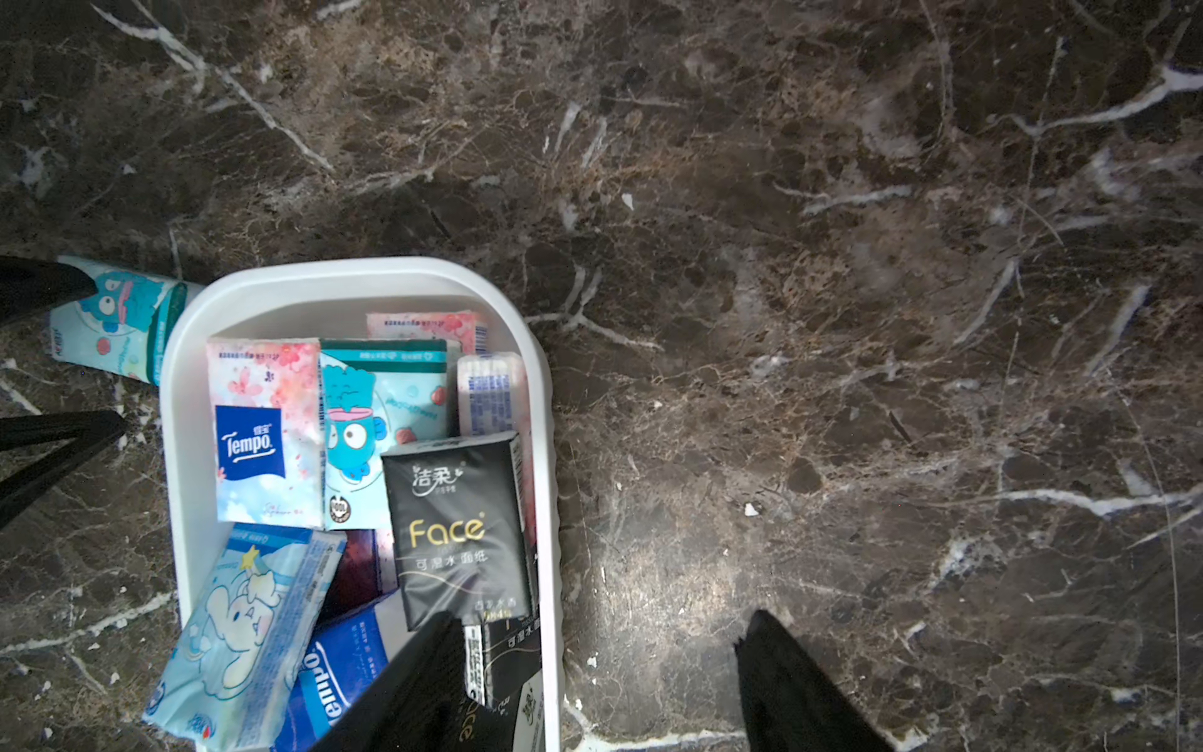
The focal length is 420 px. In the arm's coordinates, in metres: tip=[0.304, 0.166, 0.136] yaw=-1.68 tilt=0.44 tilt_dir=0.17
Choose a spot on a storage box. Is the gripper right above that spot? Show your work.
Storage box: pixel (351, 266)
Where the gripper would land: (629, 478)
Error right in the picture ≈ -0.104 m
Error up in the picture ≈ 0.090 m
Picture right, in the arm's axes = (cos(yaw), sin(yaw)) = (cos(-1.68), sin(-1.68)) = (-0.109, -0.994)
Picture up, in the arm's axes = (-sin(yaw), cos(yaw)) = (0.994, -0.109)
Move = error right * picture right + error up * picture up = -0.104 * (-0.109, -0.994) + 0.090 * (0.994, -0.109) = (0.101, 0.094) m
Target = tip + move = (0.304, 0.166) + (0.101, 0.094) = (0.405, 0.260) m
Length of the move = sqrt(0.101^2 + 0.094^2) = 0.138 m
Lined up (within 0.02 m)? 0.138 >= 0.02, so no
